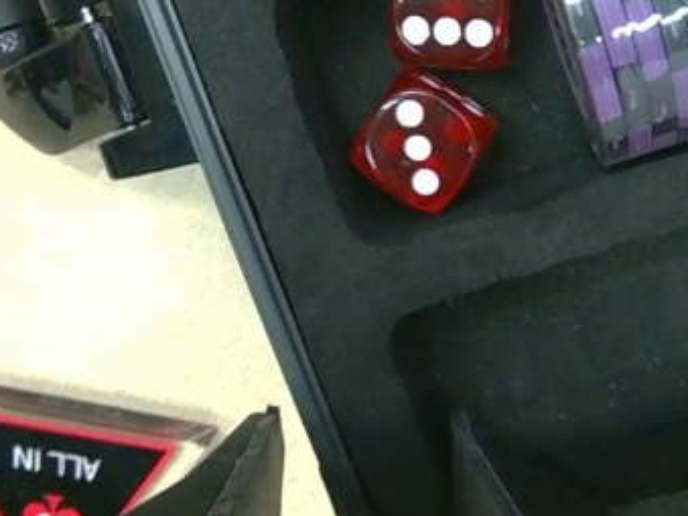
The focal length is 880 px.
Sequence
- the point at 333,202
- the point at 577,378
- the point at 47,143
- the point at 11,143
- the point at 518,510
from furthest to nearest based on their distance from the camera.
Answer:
the point at 11,143 → the point at 47,143 → the point at 577,378 → the point at 333,202 → the point at 518,510

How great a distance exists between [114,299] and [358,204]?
0.299 feet

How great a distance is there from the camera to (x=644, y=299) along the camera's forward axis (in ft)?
0.469

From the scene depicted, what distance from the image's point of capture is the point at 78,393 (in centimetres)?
20.8

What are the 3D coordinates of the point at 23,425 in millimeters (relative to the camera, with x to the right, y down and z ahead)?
(-73, 38, 205)

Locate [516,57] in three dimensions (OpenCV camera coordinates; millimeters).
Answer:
(26, -30, 129)

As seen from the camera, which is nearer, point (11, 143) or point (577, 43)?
point (577, 43)

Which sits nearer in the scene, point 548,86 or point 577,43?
point 577,43

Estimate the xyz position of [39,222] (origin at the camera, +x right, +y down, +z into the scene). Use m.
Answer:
(-0.068, -0.008, 0.199)

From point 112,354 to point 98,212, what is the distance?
0.108 feet

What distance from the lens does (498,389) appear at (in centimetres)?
15.0

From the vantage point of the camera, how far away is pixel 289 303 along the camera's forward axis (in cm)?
12.5

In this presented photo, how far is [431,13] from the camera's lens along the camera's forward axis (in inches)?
4.88

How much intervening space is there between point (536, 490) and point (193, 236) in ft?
0.371

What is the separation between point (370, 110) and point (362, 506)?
5.8 cm

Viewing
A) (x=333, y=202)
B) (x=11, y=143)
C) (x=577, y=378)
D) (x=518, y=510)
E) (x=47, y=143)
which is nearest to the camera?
(x=518, y=510)

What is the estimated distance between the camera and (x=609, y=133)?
10.6 centimetres

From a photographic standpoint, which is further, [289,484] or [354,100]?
[289,484]

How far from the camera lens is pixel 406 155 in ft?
0.425

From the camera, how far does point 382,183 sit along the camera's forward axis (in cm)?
13.2

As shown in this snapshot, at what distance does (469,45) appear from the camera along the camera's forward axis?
4.90 inches

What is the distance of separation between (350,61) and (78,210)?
3.54 inches

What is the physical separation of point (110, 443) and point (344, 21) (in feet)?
0.387
